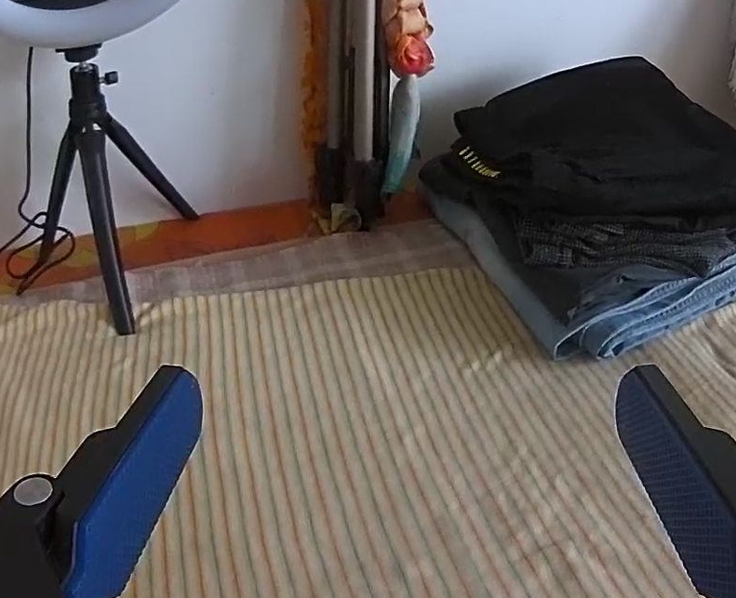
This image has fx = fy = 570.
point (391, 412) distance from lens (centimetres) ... 36.0
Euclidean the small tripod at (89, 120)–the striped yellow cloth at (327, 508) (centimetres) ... 33.0
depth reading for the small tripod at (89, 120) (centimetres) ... 39.4
